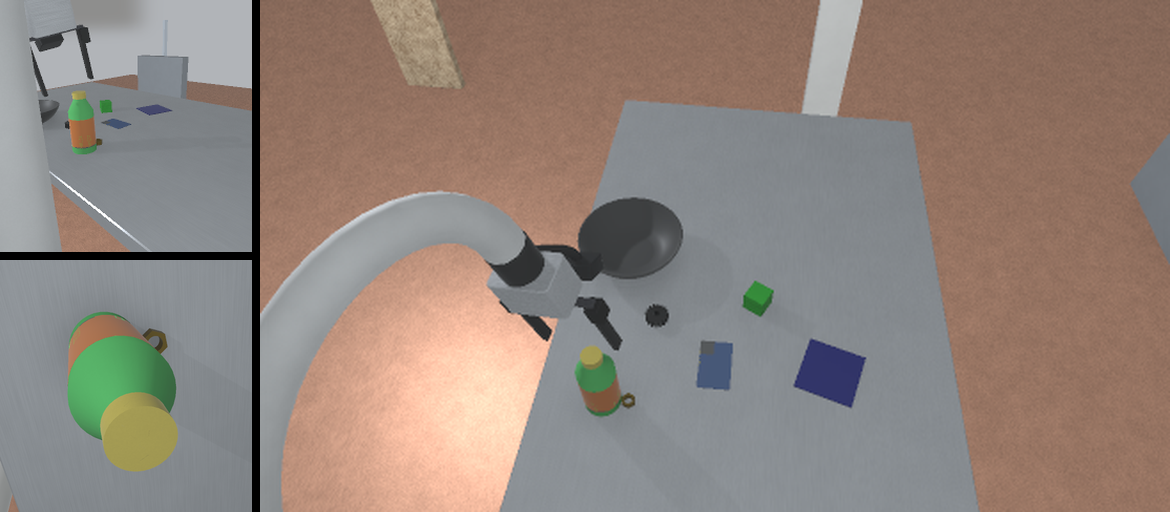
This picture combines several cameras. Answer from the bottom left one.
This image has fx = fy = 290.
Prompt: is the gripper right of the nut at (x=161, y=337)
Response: No.

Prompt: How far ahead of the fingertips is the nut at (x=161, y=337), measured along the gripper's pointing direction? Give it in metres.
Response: Around 0.151 metres to go.

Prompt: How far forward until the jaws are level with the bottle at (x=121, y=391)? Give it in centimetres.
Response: 3.2 centimetres forward.

